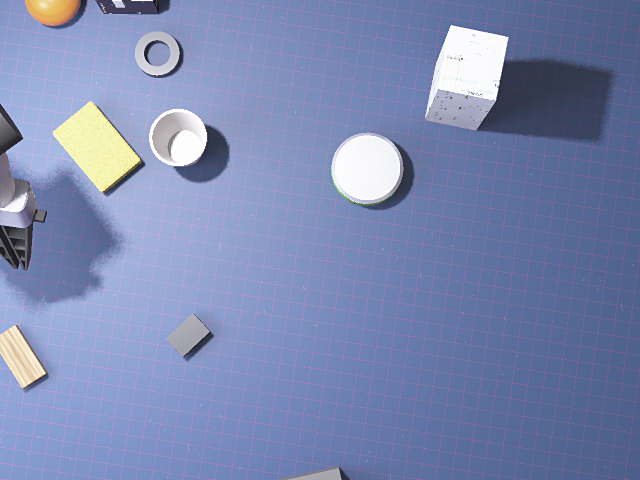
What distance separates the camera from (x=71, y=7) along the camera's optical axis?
1.809m

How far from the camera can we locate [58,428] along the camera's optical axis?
1.817 meters

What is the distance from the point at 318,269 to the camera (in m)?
1.831

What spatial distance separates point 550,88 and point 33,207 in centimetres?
65.0

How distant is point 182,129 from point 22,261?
10.61 inches

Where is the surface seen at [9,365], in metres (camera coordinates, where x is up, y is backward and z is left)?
(-0.148, -1.806, 0.367)

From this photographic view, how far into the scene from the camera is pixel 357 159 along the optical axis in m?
1.806

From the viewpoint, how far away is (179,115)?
177.6cm

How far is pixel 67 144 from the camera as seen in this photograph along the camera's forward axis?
181.5 centimetres

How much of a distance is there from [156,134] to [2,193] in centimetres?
28.7

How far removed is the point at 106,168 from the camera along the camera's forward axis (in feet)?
5.948

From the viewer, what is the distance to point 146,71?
1830mm

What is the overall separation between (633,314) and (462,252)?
0.217 meters

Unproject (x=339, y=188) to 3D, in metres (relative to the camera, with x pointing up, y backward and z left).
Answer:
(0.061, -1.806, -0.023)
